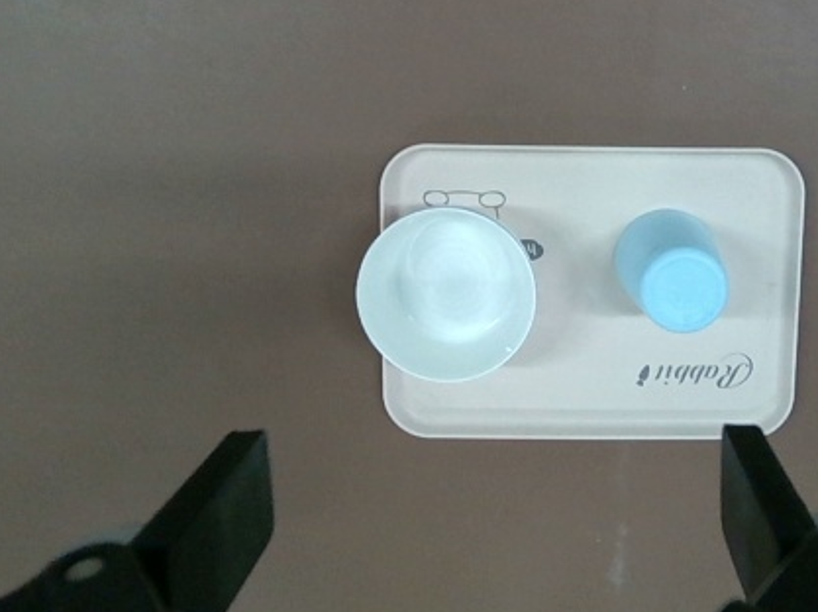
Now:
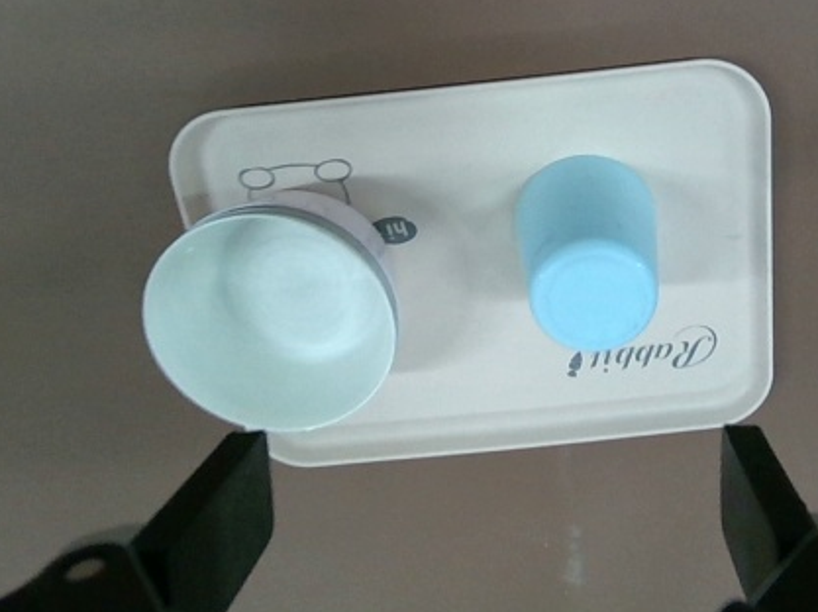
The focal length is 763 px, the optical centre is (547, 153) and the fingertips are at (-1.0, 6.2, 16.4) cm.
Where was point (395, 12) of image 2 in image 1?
[557, 93]
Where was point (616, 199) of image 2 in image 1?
[695, 235]
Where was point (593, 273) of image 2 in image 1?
[685, 270]
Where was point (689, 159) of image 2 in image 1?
[744, 221]
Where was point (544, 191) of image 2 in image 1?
[644, 226]
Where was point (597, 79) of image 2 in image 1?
[686, 154]
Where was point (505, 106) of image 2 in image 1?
[621, 166]
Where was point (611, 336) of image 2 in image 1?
[691, 320]
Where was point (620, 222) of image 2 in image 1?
[700, 245]
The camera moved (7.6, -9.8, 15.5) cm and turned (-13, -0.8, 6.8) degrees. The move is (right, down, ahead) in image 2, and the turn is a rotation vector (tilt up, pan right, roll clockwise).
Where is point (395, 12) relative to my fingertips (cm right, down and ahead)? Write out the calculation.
Same point in image 1: (557, 93)
Lens distortion: small
Without the rotation = (557, 93) rotated by (13, 0.8, -6.8) degrees = (550, -89)
Parallax in x = 550 - 395 = 155 px
Pixels from centre = 550 - 547 = 3 px
Depth = (focal length * move right - pixels from centre * move ahead) / parallax = (763 * 7.6 - 3 * 15.5) / 155 = (5798.8 - 46.5) / 155 = 5752.3 / 155 = 37.1 cm
Right of the camera = (x - centre x) * depth / focal length = (395 - 547) * 37.1 / 763 = -7.4 cm
Down from the camera = (y - centre y) * depth / focal length = (12 - 153) * 37.1 / 763 = -6.9 cm
Offset = (right, down, depth) - fingertips = (-7.4, -6.9, 37.1) - (-1.0, 6.2, 16.4) = (-6.4, -13.1, 20.7) cm
Would closing now pinch that exact spot? no
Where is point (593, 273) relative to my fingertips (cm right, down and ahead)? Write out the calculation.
Same point in image 1: (685, 270)
Lens distortion: small
Without the rotation = (685, 270) rotated by (13, 0.8, -6.8) degrees = (698, 79)
Parallax in y = 79 - 273 = -194 px
Pixels from centre = 79 - 153 = -74 px
Depth = (focal length * move down - pixels from centre * move ahead) / parallax = (763 * (-9.8) - (-74) * 15.5) / (-194) = (-7477.4 - (-1147)) / (-194) = -6330.4 / (-194) = 32.6 cm
Right of the camera = (x - centre x) * depth / focal length = (593 - 547) * 32.6 / 763 = 2.0 cm
Down from the camera = (y - centre y) * depth / focal length = (273 - 153) * 32.6 / 763 = 5.1 cm
Offset = (right, down, depth) - fingertips = (2.0, 5.1, 32.6) - (-1.0, 6.2, 16.4) = (3.0, -1.1, 16.2) cm
Would closing now pinch that exact spot? no
